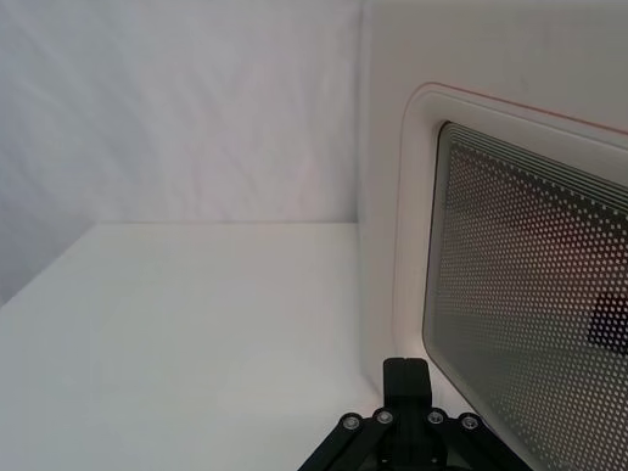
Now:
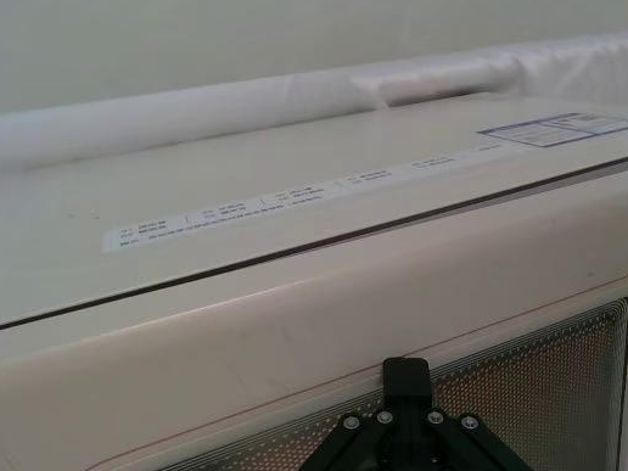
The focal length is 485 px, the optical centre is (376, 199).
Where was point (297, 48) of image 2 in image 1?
out of view
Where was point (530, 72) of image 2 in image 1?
out of view
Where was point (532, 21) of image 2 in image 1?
out of view
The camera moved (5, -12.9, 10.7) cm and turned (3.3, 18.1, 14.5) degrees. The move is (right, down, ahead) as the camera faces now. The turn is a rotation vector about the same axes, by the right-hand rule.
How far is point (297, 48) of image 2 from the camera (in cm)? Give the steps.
In image 1: out of view, so can't triangulate
Estimated depth ~ 53.5 cm
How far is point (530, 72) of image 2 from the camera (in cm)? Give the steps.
In image 1: out of view, so can't triangulate
Estimated depth ~ 54.5 cm
